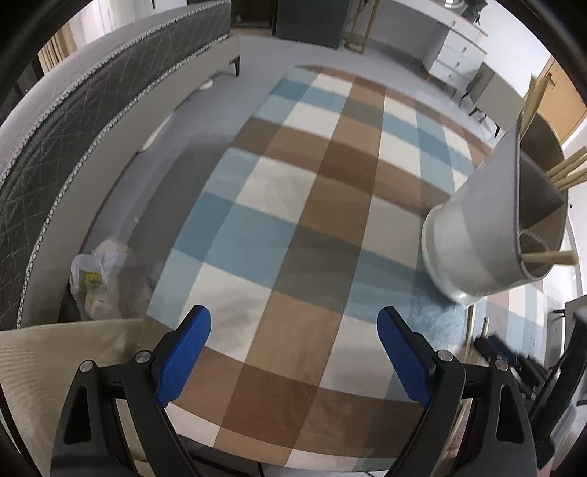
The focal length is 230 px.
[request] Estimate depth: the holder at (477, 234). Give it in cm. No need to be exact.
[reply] 13 cm.
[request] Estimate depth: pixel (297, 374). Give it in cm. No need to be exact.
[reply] 16 cm.
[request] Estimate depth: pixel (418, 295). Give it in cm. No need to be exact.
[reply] 19 cm.
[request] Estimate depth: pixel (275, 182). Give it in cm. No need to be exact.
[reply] 21 cm.
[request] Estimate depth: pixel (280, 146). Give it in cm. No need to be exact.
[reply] 23 cm.
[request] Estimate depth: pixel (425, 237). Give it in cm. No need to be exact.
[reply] 21 cm.
